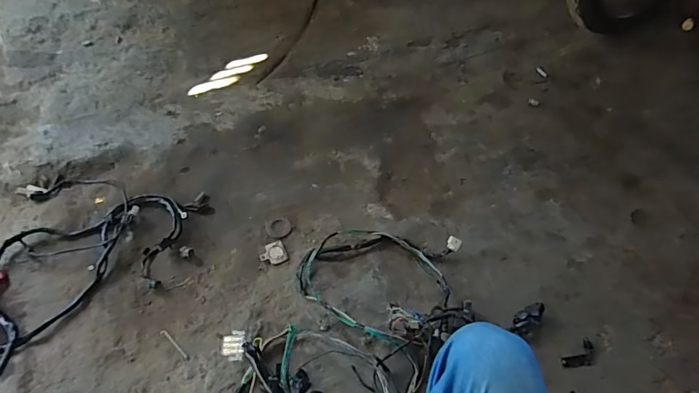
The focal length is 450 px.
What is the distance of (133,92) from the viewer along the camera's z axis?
1.197m

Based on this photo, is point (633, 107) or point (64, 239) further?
point (633, 107)

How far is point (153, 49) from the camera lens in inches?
51.93

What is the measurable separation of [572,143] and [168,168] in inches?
40.22

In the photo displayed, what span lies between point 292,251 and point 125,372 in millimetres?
376

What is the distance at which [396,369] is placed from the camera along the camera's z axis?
783 mm

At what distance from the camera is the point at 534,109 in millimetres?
1224

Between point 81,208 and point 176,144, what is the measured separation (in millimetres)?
254

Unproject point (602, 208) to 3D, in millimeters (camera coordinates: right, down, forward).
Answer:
(593, 29, 1043)

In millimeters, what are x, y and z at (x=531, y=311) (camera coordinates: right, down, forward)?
(348, 219, 849)

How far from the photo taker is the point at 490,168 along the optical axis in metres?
1.111

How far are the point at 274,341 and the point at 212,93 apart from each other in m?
0.723

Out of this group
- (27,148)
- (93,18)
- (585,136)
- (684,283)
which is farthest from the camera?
(93,18)

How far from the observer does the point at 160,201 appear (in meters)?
0.980

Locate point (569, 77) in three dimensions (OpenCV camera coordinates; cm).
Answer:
(66.5, -36.1, 134.8)

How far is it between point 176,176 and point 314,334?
0.509 meters

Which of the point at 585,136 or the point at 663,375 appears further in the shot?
the point at 585,136

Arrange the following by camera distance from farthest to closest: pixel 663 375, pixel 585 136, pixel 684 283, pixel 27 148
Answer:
1. pixel 585 136
2. pixel 27 148
3. pixel 684 283
4. pixel 663 375

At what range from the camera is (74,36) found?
135.0cm

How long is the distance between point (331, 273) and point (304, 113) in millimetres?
487

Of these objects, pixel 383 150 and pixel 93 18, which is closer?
pixel 383 150

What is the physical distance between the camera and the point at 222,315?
86.8cm

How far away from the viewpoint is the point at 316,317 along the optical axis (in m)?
0.855
